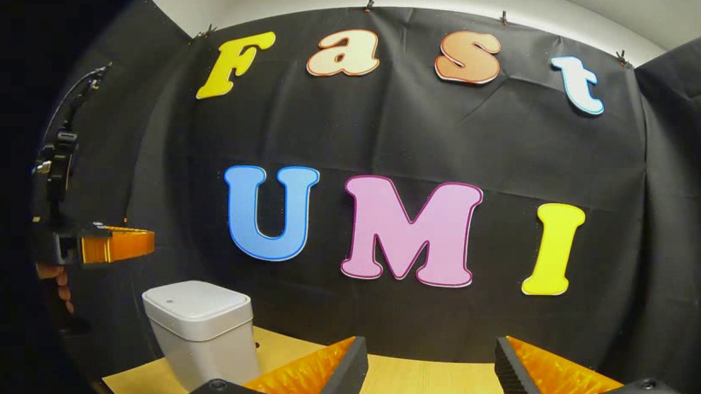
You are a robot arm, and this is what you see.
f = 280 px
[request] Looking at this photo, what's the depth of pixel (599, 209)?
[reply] about 54.7 cm
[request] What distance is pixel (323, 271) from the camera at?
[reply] about 76.5 cm
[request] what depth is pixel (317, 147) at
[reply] about 79.2 cm
